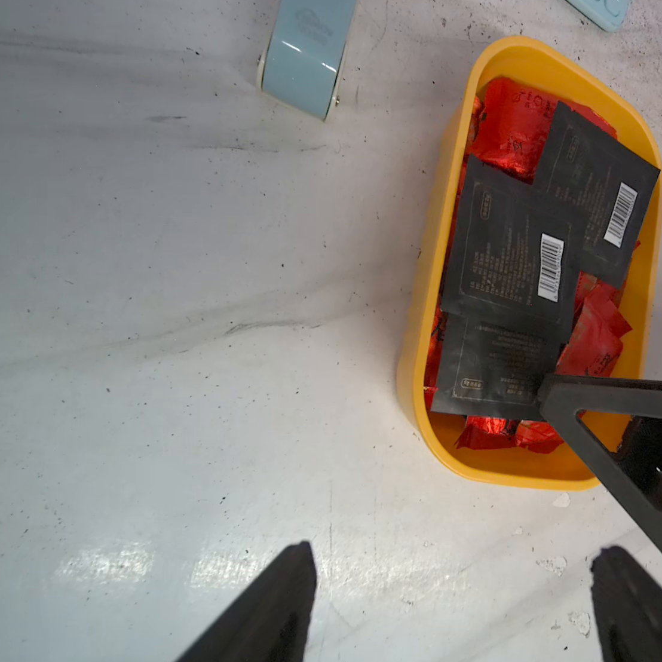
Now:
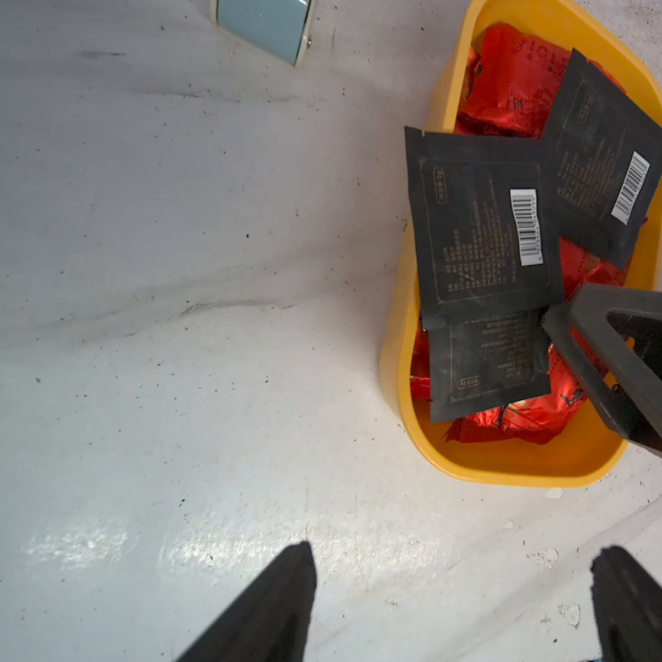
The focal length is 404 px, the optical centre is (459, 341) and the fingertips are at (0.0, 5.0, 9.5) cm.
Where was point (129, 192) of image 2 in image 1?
[185, 230]
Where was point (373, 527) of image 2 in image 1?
[390, 528]
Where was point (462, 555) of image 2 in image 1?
[474, 558]
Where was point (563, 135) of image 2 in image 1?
[554, 172]
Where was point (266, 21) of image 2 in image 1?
[300, 84]
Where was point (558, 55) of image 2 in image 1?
[552, 103]
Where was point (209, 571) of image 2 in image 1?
[245, 564]
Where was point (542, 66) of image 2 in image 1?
[538, 113]
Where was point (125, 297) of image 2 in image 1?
[180, 319]
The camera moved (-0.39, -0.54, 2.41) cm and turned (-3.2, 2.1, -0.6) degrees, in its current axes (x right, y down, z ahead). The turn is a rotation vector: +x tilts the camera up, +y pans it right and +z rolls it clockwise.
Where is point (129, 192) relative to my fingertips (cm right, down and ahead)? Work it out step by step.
In image 1: (185, 230)
Lens distortion: small
Without the rotation = (185, 230) rotated by (3.2, -2.1, 0.6) degrees = (159, 199)
Parallax in x = 159 - 129 = 30 px
Pixels from centre = 159 - 459 = -300 px
Depth = (focal length · move right - pixels from centre · move ahead) / parallax = (404 · (-0.39) - (-300) · 2.41) / 30 = (-157.56 - (-723)) / 30 = 565.44 / 30 = 18.8 cm
Right of the camera ≈ -15.4 cm
Down from the camera ≈ -6.5 cm
Offset = (right, down, depth) - fingertips = (-15.4, -6.5, 18.8) - (0.0, 5.0, 9.5) = (-15.4, -11.5, 9.3) cm
Between the fingers? no
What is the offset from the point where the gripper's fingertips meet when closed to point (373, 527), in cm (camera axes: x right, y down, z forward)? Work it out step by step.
In image 1: (390, 528)
Lens distortion: small
Without the rotation = (390, 528) rotated by (3.2, -2.1, 0.6) degrees = (375, 502)
Parallax in y = 502 - 527 = -25 px
Pixels from centre = 502 - 341 = 161 px
Depth = (focal length · move down - pixels from centre · move ahead) / parallax = (404 · (-0.54) - 161 · 2.41) / (-25) = (-218.16 - 388.01) / (-25) = -606.17 / (-25) = 24.2 cm
Right of the camera ≈ -5.2 cm
Down from the camera ≈ 10.5 cm
Offset = (right, down, depth) - fingertips = (-5.2, 10.5, 24.2) - (0.0, 5.0, 9.5) = (-5.2, 5.5, 14.7) cm
Between the fingers? no
